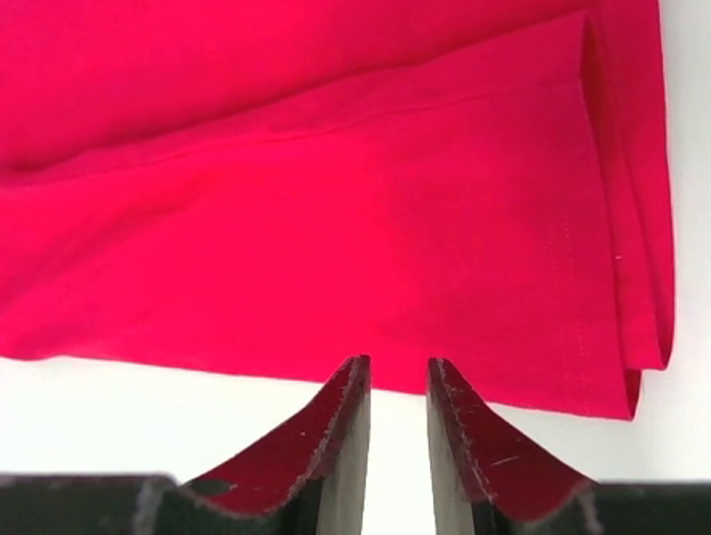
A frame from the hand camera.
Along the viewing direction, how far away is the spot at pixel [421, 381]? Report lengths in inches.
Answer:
Roughly 10in.
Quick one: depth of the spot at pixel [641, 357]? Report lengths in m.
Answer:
About 0.21m from the camera.
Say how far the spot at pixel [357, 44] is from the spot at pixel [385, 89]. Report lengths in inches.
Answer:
Somewhere around 1in.
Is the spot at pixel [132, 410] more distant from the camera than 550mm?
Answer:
No.
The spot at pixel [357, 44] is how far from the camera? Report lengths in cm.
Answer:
That's 23cm.
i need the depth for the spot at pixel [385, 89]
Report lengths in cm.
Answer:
Its depth is about 21cm.
